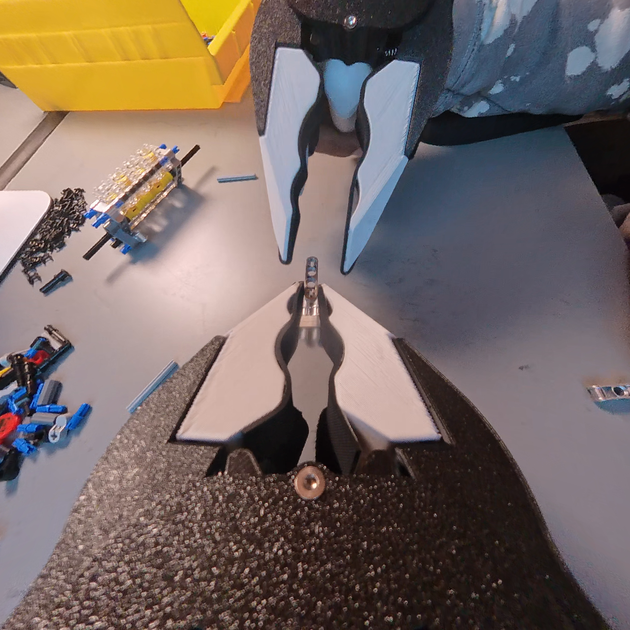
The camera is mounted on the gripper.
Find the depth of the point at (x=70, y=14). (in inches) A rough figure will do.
10 inches.
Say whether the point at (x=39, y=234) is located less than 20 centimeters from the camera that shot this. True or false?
False.
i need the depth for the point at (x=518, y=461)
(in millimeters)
140 millimeters.
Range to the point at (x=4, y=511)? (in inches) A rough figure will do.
6 inches.
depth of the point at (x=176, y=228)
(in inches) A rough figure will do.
10 inches.
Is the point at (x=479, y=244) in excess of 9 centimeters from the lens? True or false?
True.
